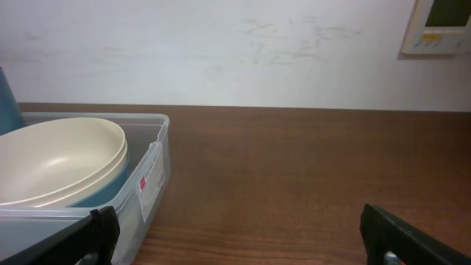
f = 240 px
Q1. Guess how far the white label near (149, 177) is from the lens. A rough figure will do.
A1. 27 centimetres

Q2. Along the line the hand is pointing, how far ahead of the fingertips does the cream bowl near (59, 159) lie? A rough figure will do.
A2. 22 centimetres

Q3. Does the end effector need a leftward or rightward shift to align with the cream bowl near (59, 159)?
A3. left

Q4. Side offset from my fingertips to the white label near (149, 177)? A rough figure will do.
A4. left 10 centimetres

